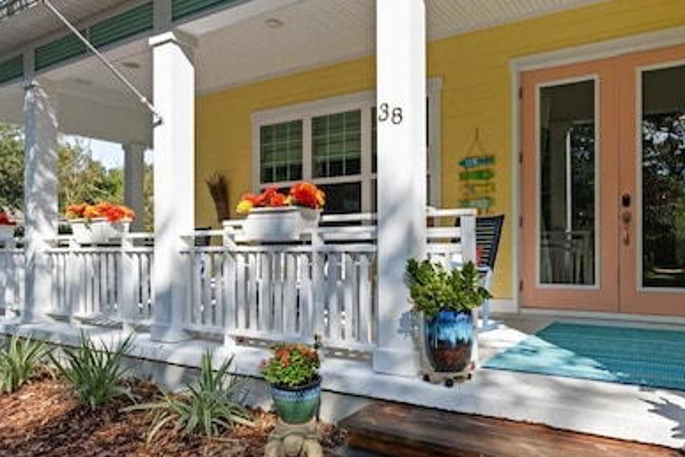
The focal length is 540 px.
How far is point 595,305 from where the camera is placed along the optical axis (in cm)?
434

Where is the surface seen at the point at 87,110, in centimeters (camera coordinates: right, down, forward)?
(-334, -153, 759)

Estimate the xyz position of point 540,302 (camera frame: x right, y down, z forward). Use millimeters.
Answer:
(1796, 666, 4653)

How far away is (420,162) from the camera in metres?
3.01

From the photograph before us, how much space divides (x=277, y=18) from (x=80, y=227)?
252 centimetres

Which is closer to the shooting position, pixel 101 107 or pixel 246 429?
pixel 246 429

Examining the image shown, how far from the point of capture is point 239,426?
3.15 metres

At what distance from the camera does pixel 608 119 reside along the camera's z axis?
4.36 meters

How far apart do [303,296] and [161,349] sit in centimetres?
127

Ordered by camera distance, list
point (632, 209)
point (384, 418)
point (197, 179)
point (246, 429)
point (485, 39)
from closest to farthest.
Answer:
1. point (384, 418)
2. point (246, 429)
3. point (632, 209)
4. point (485, 39)
5. point (197, 179)

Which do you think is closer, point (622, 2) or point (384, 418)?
point (384, 418)

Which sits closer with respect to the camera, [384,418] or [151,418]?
[384,418]

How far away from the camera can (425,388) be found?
2701 mm

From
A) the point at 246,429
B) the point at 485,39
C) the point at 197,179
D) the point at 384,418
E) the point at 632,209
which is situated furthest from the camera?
the point at 197,179

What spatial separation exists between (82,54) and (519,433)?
477cm

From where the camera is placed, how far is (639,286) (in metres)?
4.15

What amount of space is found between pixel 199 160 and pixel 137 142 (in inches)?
56.0

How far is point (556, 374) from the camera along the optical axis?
2782 mm

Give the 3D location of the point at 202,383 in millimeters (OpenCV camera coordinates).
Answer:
(-841, 952, 3303)

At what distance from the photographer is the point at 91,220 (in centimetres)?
485

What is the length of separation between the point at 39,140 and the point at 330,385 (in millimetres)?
4075

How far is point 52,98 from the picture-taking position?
18.4ft

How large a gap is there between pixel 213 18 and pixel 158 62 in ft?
2.01
